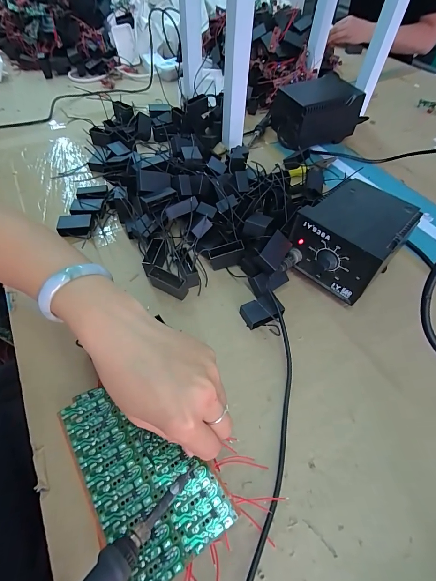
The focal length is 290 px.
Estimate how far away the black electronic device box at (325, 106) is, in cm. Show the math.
Edge pixels: (270, 118), (367, 118)
Real size ≈ 20.5 cm
Size in pixels = 367 - 270 = 97 px
Depth = focal length × real size / size in pixels = 290 × 20.5 / 97 = 61.3 cm
